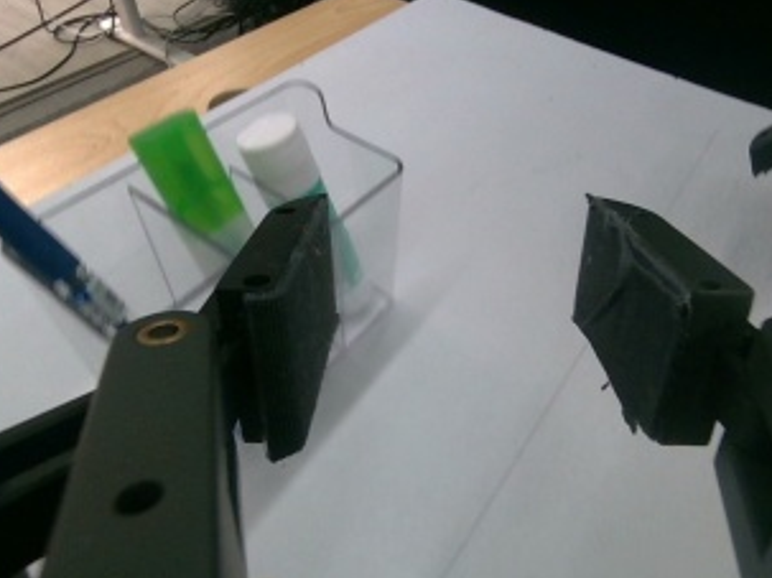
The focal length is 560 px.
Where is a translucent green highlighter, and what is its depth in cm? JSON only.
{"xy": [197, 182], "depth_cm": 18.9}
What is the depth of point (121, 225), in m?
0.20
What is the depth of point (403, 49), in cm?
46.8
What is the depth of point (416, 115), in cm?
40.2
